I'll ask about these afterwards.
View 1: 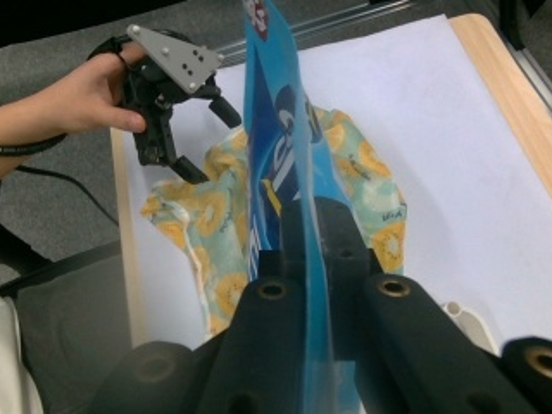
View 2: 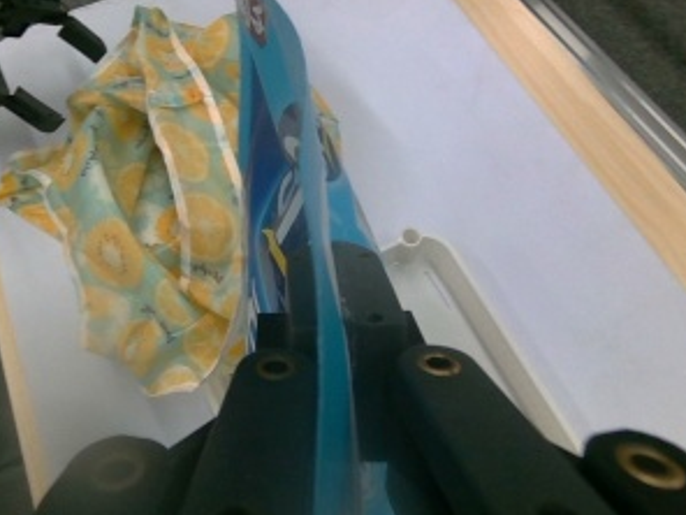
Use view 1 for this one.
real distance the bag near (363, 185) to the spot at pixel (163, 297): 26.2 cm.
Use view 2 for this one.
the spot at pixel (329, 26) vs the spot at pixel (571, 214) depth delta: 7.0 cm.
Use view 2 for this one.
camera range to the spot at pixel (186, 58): 36.1 cm.
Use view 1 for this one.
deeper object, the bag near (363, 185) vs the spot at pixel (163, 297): The spot at pixel (163, 297).
